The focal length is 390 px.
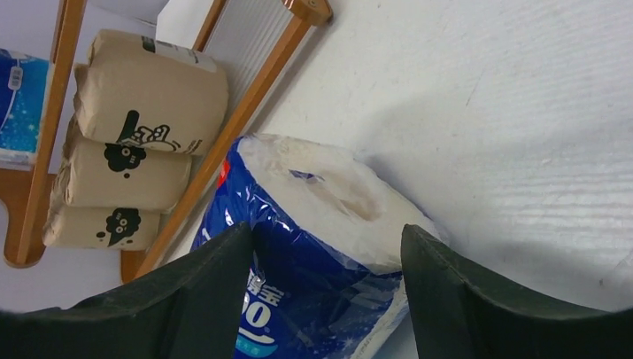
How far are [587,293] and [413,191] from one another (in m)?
0.095

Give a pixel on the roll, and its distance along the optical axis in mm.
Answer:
(316,194), 154 mm

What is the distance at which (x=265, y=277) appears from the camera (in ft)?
0.464

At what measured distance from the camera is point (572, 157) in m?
0.148

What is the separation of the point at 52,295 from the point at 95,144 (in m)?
0.425

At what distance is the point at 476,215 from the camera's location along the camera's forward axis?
0.584 feet

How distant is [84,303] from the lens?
7.3cm

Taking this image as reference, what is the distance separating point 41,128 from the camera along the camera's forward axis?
361 millimetres

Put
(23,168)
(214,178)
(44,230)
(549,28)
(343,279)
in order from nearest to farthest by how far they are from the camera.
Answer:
(343,279) < (549,28) < (214,178) < (44,230) < (23,168)

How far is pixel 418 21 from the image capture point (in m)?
0.224

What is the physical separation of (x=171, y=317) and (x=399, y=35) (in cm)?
21.3

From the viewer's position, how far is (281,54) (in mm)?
302

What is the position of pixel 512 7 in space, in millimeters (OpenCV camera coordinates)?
(93, -81, 177)

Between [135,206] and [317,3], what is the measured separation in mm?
305

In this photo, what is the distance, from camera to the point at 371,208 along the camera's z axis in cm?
16.2

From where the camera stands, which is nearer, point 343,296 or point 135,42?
point 343,296

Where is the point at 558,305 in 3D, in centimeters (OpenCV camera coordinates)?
(4.5, 2.4, 6.9)

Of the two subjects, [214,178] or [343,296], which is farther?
[214,178]
